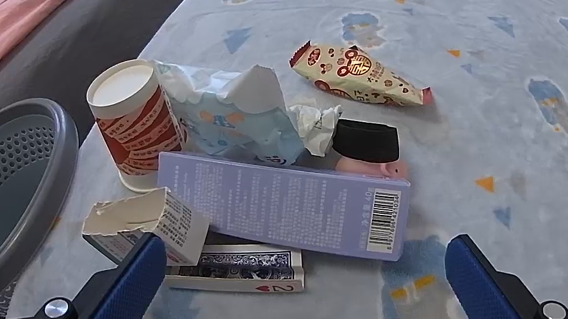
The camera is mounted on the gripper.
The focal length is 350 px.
[request] Which appears later when sweeping across the photo from left to right, the snack wrapper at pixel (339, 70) or the red-and-white cup?
[reply] the snack wrapper
[request] A sideways reach starts at the red-and-white cup and ends at the snack wrapper. Which image direction is that, left or right?
[reply] right
[request] If a depth cutoff kept only the closer of the snack wrapper and the red-and-white cup, would the snack wrapper be cut out?
[reply] yes
